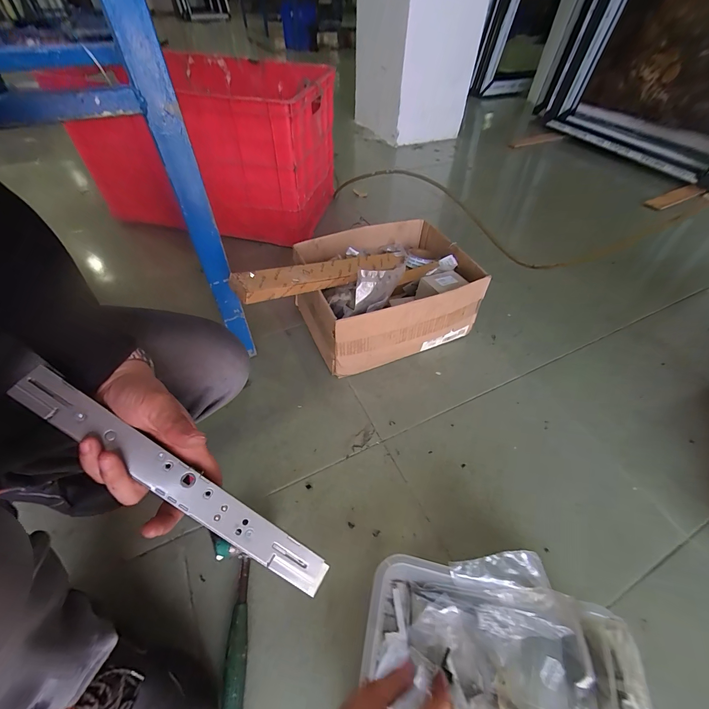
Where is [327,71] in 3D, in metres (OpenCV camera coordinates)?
(-0.095, -0.991, 1.130)

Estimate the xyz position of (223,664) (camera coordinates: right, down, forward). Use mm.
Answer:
(-185, 438, 457)

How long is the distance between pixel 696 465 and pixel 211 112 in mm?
1450

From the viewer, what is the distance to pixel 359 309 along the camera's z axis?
68.6 centimetres

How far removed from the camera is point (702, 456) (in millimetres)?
697

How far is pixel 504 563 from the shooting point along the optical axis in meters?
0.470

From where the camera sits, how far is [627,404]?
0.776m

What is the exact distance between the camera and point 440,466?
0.660 metres

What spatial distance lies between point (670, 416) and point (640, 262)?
43.76 inches

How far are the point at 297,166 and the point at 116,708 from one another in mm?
1164

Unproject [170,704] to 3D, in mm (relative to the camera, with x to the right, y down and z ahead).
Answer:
(-226, 430, 397)

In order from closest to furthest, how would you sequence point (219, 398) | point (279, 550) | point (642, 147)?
point (279, 550)
point (219, 398)
point (642, 147)

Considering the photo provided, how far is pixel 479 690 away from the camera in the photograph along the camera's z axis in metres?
0.437

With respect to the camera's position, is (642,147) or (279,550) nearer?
(279,550)

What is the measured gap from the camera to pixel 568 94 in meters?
1.923

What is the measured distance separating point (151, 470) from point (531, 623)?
51.3cm

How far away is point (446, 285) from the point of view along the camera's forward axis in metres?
0.760

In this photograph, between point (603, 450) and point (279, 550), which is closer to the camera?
point (279, 550)

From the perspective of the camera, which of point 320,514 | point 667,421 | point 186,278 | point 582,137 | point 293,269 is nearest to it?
point 320,514

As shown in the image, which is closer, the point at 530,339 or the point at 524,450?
the point at 524,450

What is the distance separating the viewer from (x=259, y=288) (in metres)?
0.599

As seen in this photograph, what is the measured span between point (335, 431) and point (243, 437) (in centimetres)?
19.4

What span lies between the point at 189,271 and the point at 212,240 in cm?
61.9
